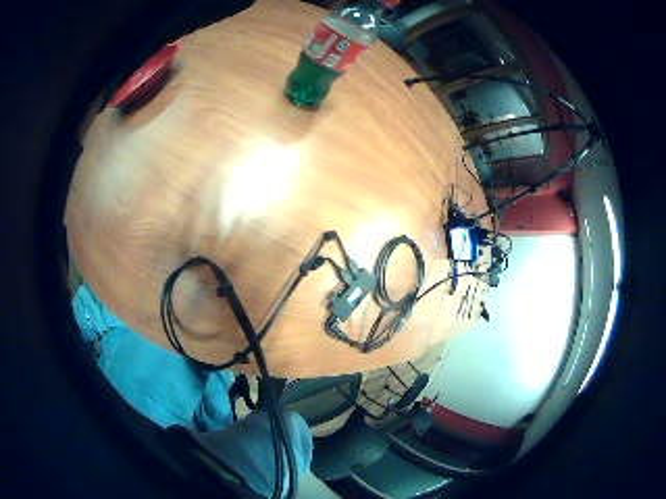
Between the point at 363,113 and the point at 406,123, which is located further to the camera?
the point at 406,123

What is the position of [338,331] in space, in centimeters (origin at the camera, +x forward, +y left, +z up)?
(23.2, 0.0, -14.8)

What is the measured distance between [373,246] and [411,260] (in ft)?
0.44

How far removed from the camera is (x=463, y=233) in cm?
39.5

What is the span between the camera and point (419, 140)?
0.38 m

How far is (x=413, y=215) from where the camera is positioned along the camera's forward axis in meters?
0.34

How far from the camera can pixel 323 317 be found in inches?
8.95

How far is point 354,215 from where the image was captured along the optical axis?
10.04 inches

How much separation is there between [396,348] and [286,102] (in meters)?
0.56

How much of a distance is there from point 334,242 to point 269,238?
0.09m

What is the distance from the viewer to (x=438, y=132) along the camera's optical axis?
0.46 metres

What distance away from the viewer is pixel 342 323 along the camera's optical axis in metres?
0.25

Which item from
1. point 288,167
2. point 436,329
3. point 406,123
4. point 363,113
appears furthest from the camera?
point 436,329

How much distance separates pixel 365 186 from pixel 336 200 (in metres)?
0.07

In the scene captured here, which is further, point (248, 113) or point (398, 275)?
point (398, 275)

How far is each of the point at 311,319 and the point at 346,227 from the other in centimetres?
15.0

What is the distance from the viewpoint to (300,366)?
0.669 ft

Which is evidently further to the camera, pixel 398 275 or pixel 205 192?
pixel 398 275

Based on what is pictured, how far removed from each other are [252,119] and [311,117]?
9.3 centimetres

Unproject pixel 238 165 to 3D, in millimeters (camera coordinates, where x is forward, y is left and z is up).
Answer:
(161, 123, 93)

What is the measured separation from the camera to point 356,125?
259mm

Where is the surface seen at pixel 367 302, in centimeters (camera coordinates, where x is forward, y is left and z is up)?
(27.8, -5.4, -11.6)

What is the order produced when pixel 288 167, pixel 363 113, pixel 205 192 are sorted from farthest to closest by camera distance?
1. pixel 363 113
2. pixel 288 167
3. pixel 205 192
